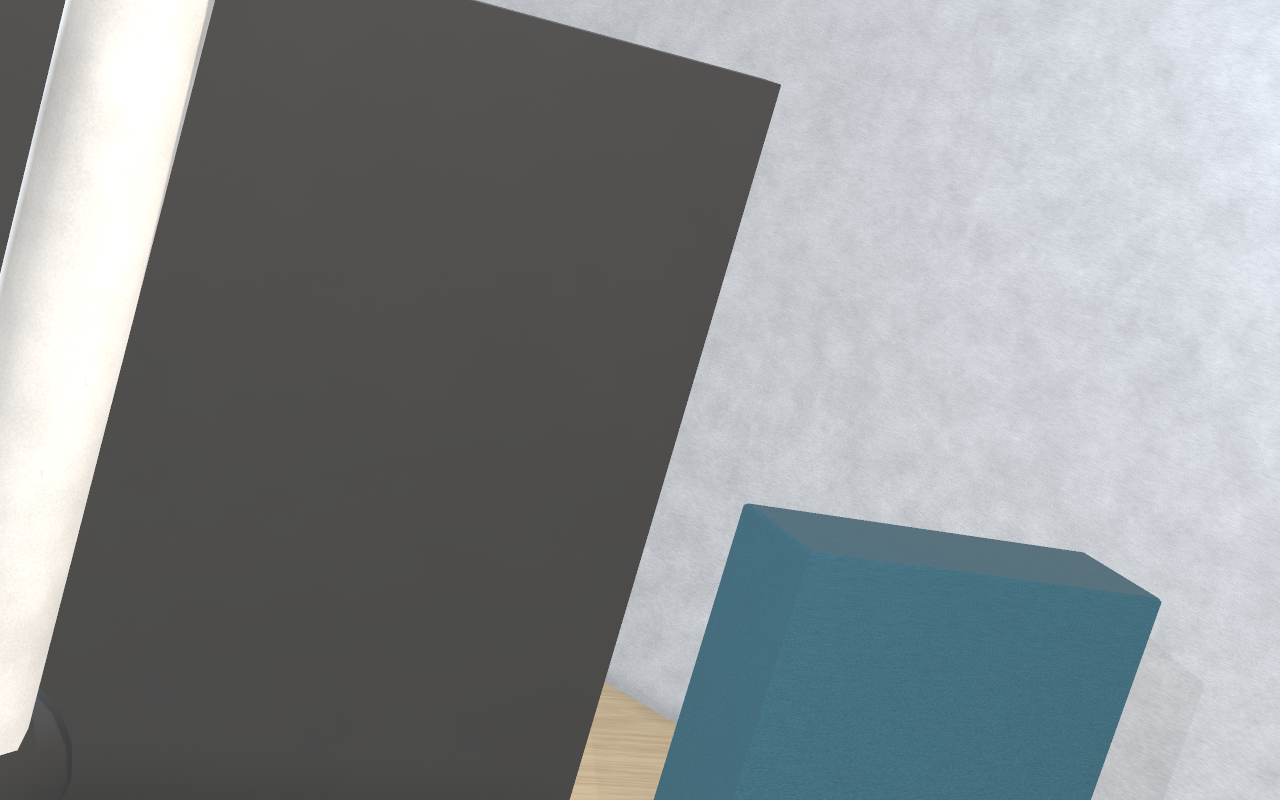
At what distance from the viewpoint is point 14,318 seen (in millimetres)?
571

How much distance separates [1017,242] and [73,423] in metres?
2.558

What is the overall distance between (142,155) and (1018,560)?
2161mm

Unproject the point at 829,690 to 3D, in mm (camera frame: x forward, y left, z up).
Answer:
(2420, -240, -367)

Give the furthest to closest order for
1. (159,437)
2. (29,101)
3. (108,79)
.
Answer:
1. (159,437)
2. (29,101)
3. (108,79)

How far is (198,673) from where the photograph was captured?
1.026 metres

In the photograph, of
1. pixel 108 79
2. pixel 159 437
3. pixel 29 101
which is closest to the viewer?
pixel 108 79

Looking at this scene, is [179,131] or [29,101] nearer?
[179,131]

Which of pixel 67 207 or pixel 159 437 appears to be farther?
pixel 159 437

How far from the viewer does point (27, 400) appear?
1.885ft

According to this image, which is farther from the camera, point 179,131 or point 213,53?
point 213,53

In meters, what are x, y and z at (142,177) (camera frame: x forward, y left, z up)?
(0.567, 0.147, 0.066)

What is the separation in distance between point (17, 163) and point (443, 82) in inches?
8.43

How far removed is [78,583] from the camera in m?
0.982

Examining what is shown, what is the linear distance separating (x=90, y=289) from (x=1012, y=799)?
2.230 meters

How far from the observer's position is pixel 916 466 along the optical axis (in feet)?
10.234

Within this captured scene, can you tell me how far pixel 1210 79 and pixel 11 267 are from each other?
8.227 ft

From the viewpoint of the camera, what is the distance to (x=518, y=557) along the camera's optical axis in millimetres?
1087

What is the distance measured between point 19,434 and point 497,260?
0.469 m

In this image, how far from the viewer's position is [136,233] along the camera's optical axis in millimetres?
574

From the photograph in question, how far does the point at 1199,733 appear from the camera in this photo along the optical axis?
2.819 meters

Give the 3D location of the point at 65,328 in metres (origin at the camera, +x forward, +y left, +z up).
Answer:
(0.571, 0.171, 0.021)

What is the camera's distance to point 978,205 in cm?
305.4
